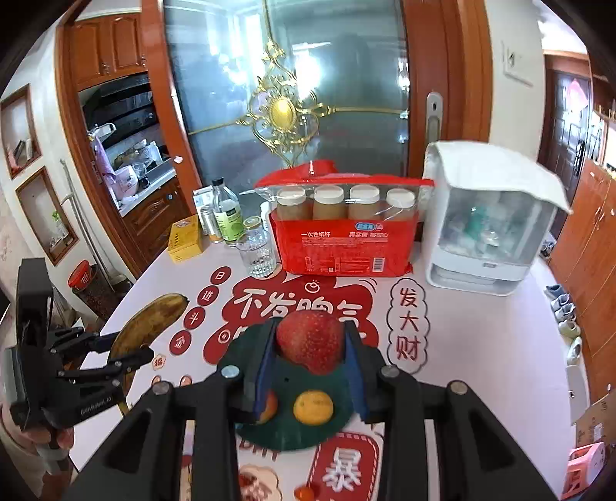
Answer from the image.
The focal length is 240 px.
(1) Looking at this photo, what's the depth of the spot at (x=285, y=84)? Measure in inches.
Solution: 16.6in
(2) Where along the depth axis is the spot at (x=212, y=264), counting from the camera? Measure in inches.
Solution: 23.7in
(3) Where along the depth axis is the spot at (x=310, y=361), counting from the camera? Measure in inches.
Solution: 4.0in
